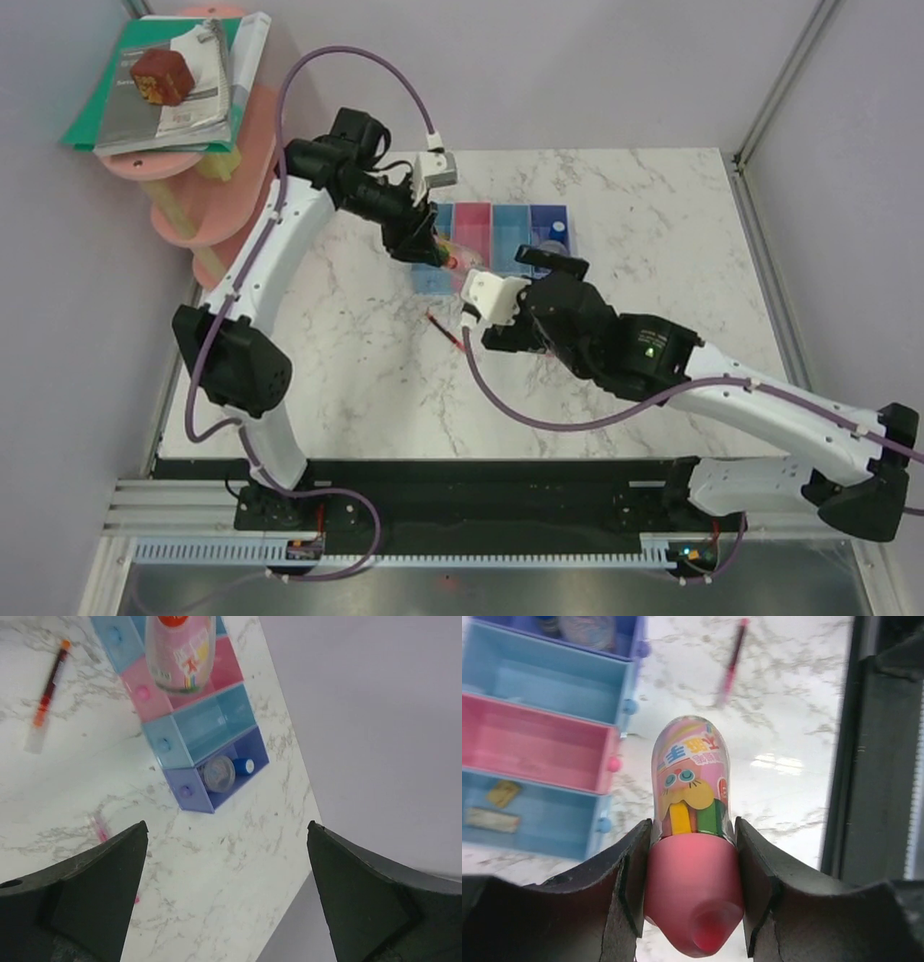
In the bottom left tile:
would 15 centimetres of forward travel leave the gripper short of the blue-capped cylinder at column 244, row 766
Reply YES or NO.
YES
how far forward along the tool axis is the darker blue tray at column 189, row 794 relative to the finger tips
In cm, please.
approx. 18.5 centimetres
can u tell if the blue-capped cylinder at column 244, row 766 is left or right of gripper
right
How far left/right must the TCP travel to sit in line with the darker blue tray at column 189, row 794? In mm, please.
56 millimetres left
